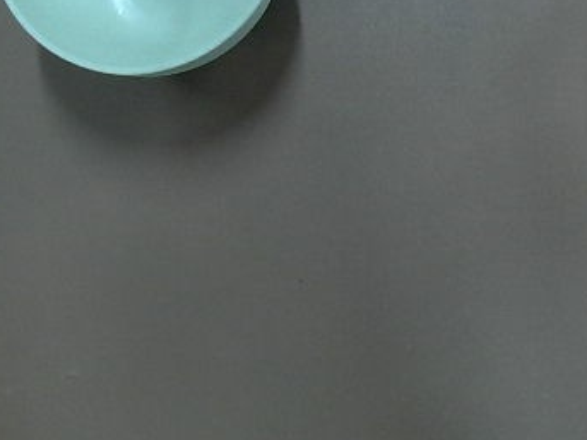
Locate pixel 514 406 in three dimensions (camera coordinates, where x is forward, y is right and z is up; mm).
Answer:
(369, 105, -89)

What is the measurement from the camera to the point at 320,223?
391mm

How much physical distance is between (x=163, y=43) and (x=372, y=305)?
0.165 meters

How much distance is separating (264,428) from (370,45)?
196 mm

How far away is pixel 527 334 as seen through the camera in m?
0.369

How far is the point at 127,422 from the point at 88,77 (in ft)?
0.575

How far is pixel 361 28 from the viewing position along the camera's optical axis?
0.392m

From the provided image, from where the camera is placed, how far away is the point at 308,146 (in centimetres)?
39.4

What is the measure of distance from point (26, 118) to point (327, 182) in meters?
0.160

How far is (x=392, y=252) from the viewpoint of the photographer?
0.383 m

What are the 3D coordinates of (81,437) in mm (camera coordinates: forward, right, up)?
(406, -106, -109)

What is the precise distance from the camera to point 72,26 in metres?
0.382

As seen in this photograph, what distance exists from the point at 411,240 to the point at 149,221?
132 mm

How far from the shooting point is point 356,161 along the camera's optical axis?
389 millimetres

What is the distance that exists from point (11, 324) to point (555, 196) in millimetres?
280

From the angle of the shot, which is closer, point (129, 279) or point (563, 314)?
point (563, 314)

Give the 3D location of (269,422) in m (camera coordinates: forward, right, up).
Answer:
(0.390, -0.012, -0.099)

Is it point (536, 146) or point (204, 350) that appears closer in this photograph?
point (536, 146)

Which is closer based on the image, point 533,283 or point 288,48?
point 533,283

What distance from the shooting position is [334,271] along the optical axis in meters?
0.388

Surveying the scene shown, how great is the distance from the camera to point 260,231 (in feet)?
1.298
